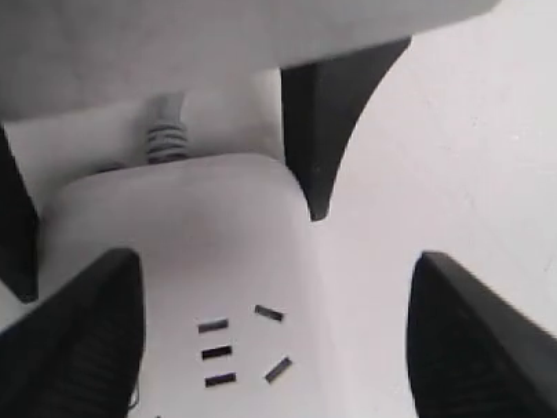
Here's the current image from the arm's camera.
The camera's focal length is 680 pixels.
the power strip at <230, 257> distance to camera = 17.4 cm.
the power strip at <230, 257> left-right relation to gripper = Left.
